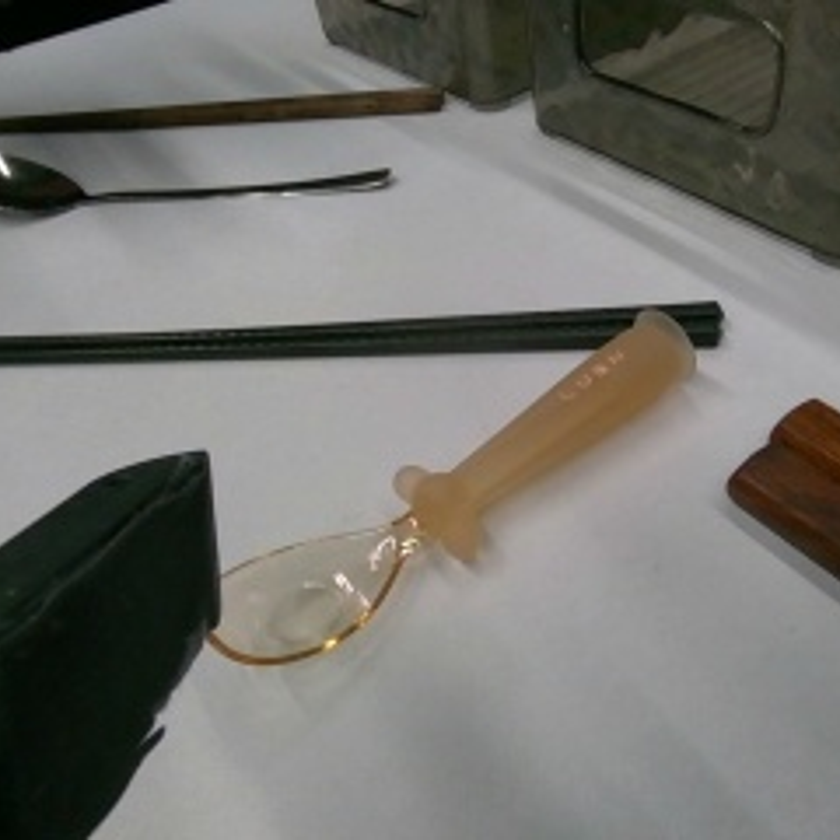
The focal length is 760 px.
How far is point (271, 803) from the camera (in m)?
0.14
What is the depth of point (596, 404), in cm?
18.2
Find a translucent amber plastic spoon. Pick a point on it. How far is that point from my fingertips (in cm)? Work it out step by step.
Where the fingertips would meet: pixel (563, 464), depth ≈ 11.2 cm
Translucent amber plastic spoon: pixel (306, 593), depth ≈ 16.9 cm
Forward = object depth − fingertip depth = 16.9 − 11.2 = 5.7 cm
Right of the fingertips ≈ -5.2 cm
Down from the fingertips ≈ 3.2 cm
Total distance = √(forward² + right² + down²) = √(5.7² + (-5.2)² + 3.2²) = 8.4 cm
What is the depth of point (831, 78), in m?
0.20
